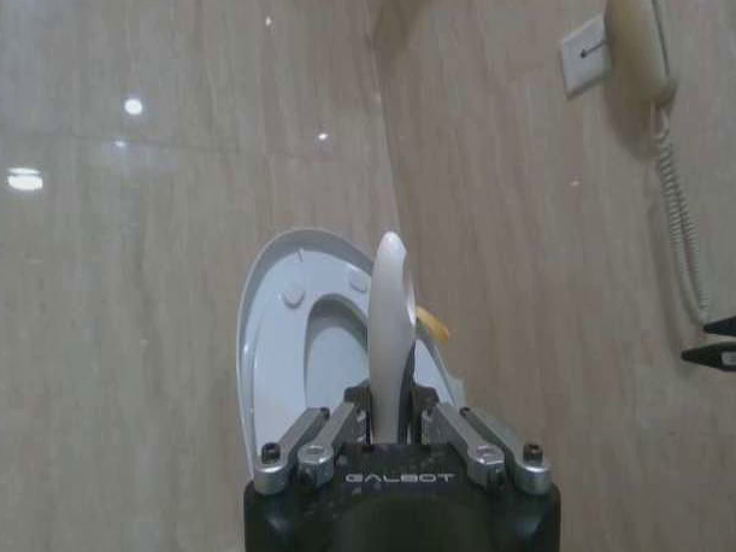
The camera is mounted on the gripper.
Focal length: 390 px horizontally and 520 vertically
Prompt: How much greater is the camera distance to the spot at (416, 31) than to the spot at (148, 298)?
Response: roughly 14.7 inches

Prompt: Is the spot at (23, 377) or is the spot at (286, 177) the farther one from the camera?
Response: the spot at (286, 177)

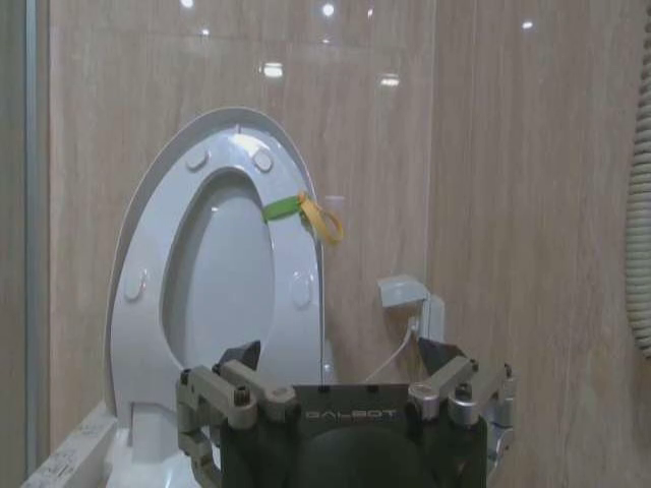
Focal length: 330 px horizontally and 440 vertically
Prompt: How much greater is the camera distance to the spot at (263, 28) than to the spot at (311, 308)?
Response: roughly 13.8 inches

Prompt: Is the spot at (41, 198) or is the spot at (130, 343) the farther one from the camera?
Response: the spot at (41, 198)

